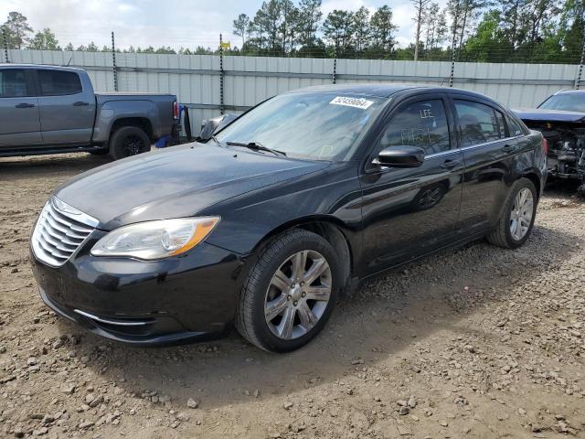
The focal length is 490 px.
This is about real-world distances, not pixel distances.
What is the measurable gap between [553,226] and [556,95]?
4.05m

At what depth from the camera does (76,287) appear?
2574 mm

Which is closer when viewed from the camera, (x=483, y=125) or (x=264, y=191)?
(x=264, y=191)

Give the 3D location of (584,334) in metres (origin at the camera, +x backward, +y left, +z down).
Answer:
(-3.39, -2.02, 0.79)

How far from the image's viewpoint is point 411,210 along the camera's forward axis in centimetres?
360

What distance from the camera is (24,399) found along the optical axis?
2508 millimetres

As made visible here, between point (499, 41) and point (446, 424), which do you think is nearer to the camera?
point (446, 424)

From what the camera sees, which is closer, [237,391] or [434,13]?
[237,391]

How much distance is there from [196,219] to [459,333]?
1.96m

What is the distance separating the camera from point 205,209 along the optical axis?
265 centimetres

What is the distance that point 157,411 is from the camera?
2465mm

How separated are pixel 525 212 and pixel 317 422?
3641mm

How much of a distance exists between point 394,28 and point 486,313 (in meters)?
53.1

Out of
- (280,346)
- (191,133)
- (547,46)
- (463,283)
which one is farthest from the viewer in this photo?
(547,46)

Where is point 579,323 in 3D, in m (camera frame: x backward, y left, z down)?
(-3.54, -2.08, 0.75)

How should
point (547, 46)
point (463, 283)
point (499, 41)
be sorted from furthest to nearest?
point (499, 41), point (547, 46), point (463, 283)

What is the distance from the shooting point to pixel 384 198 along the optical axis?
11.1 feet

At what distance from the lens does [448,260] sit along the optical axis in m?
4.67

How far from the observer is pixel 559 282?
426cm

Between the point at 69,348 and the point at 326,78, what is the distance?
12.0 metres

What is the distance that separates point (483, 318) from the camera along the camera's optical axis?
3.57 metres

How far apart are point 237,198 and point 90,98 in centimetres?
765

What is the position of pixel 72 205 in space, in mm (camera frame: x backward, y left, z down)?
(-2910, 1303, -84)
